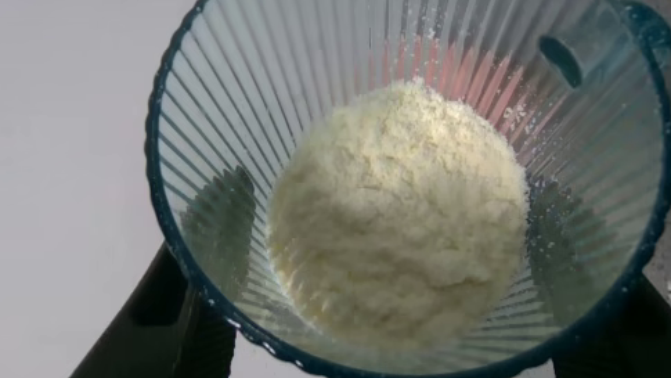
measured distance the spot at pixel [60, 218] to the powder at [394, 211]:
357 mm
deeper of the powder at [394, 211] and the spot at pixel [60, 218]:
the spot at pixel [60, 218]
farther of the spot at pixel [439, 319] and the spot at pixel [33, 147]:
the spot at pixel [33, 147]
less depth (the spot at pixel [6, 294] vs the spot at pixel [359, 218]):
the spot at pixel [359, 218]
